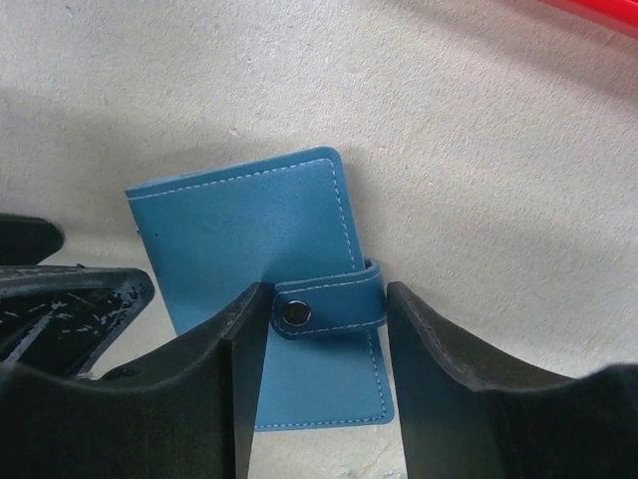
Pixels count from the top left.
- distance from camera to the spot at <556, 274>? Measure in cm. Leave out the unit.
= 15
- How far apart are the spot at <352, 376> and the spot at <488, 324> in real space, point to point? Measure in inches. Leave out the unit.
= 2
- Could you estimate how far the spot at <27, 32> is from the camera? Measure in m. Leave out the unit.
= 0.15
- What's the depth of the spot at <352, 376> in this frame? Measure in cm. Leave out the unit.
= 16
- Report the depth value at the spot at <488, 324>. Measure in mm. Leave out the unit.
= 162
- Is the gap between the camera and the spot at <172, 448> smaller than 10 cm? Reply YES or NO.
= YES.
